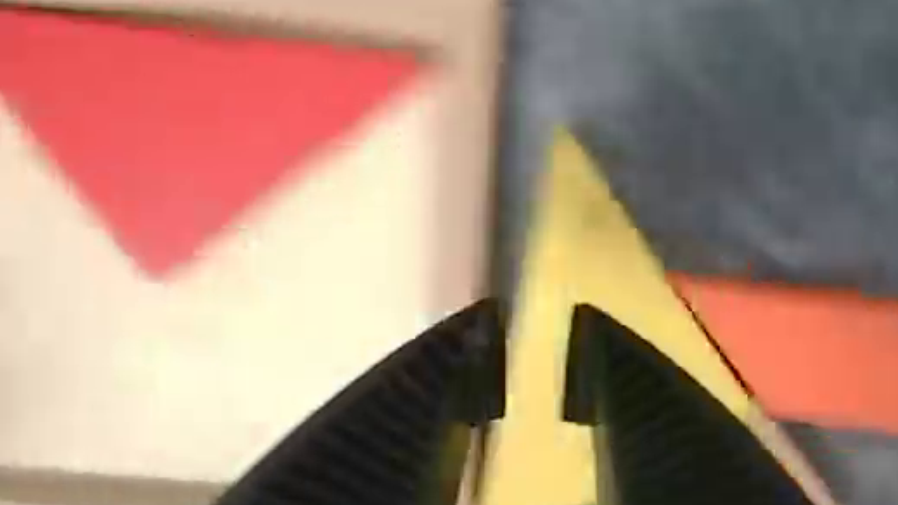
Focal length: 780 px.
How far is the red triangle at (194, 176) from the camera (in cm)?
16.1
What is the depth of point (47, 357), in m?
0.17
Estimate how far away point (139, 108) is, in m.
0.16
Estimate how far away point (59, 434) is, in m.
0.17
